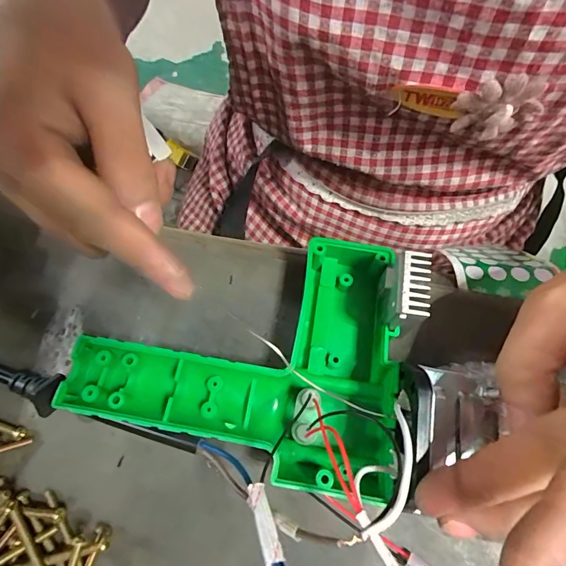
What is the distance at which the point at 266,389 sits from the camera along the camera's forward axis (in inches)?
6.67

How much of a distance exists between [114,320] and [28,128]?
0.12m

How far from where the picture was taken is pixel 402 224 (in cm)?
27.7

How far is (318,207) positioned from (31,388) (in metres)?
0.23

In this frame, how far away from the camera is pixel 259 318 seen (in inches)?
7.92

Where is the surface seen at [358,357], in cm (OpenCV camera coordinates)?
(4.0, 4.0, 18.8)

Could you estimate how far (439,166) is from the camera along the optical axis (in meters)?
0.23

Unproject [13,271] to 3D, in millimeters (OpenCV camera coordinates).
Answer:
(-174, -7, 227)

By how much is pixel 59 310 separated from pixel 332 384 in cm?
16.4

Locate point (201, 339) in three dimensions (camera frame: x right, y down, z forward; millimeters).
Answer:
(-46, 32, 198)

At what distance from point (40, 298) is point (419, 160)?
0.831 ft

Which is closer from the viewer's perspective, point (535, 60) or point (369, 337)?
point (535, 60)

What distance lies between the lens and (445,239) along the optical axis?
0.29 m

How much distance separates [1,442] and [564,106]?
1.033ft

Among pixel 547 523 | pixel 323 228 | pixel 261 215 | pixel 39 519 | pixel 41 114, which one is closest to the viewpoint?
pixel 547 523

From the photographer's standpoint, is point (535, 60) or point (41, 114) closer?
point (41, 114)

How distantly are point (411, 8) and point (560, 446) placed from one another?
6.80 inches

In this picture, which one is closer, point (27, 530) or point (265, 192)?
point (27, 530)

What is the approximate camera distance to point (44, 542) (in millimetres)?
161

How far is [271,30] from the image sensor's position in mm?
176

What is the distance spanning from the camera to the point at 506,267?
211mm

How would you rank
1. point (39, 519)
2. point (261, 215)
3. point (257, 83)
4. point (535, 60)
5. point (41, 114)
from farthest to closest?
1. point (261, 215)
2. point (257, 83)
3. point (39, 519)
4. point (535, 60)
5. point (41, 114)

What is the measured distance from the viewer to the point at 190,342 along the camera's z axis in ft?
0.65
